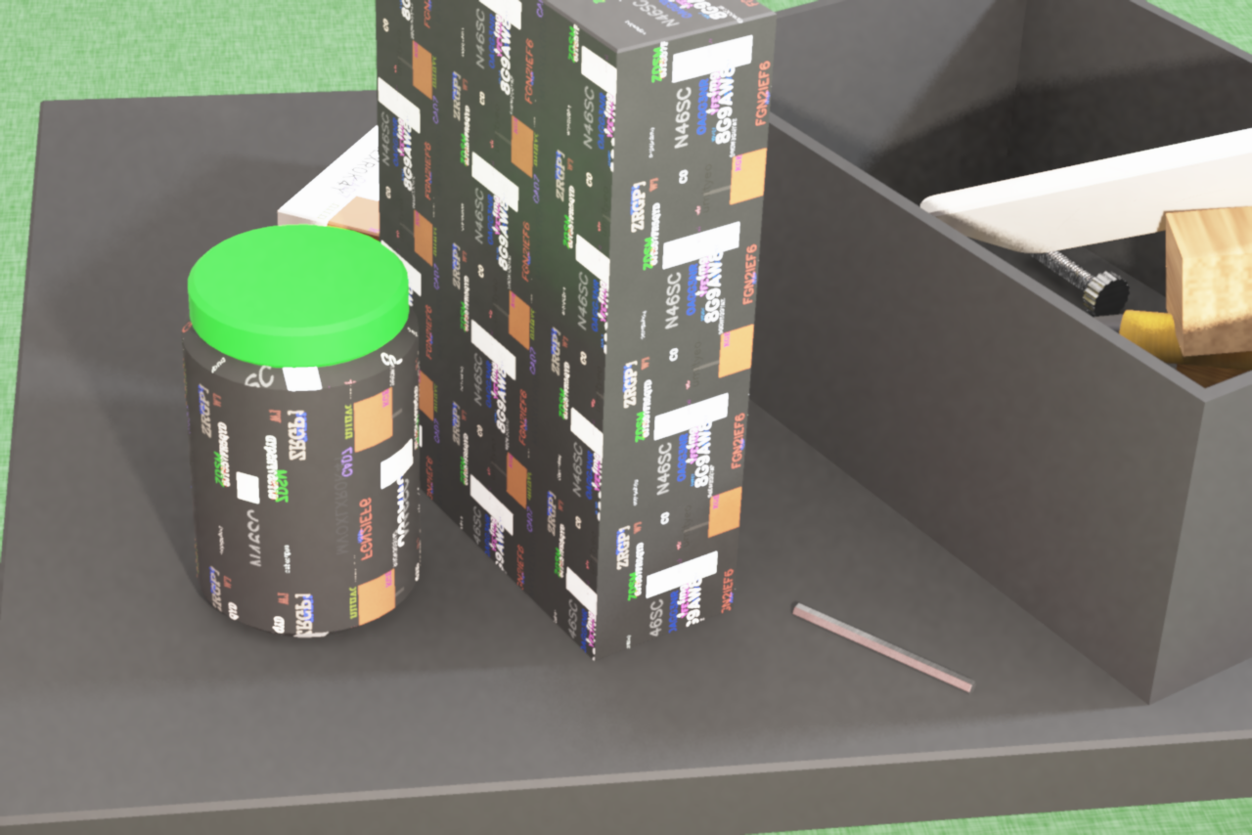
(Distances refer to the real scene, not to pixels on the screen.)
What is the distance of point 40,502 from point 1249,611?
42.9 cm

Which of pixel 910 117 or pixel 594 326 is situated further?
pixel 910 117

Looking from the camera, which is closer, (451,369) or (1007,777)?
(1007,777)

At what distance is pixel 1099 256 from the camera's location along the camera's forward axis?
3.695ft

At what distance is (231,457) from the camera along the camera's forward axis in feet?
2.787

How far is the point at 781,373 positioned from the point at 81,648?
0.941 feet

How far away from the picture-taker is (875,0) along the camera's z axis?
3.498ft

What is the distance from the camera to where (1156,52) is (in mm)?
1062

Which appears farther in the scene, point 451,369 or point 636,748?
point 451,369

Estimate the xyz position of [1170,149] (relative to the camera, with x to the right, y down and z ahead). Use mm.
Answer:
(188, -93, 906)

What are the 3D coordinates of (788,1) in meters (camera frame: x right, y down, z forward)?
(0.183, -0.467, 2.946)

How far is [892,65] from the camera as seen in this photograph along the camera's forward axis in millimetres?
1089

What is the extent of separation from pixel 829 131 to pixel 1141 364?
0.287 m

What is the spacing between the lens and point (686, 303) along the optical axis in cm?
82.7

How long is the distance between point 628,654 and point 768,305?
0.565 feet

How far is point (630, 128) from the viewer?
2.554ft

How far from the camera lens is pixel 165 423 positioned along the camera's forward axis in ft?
3.270

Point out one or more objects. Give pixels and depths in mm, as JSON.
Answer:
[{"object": "bolt", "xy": [1095, 289], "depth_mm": 1072}, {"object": "jar", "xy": [303, 428], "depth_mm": 837}]
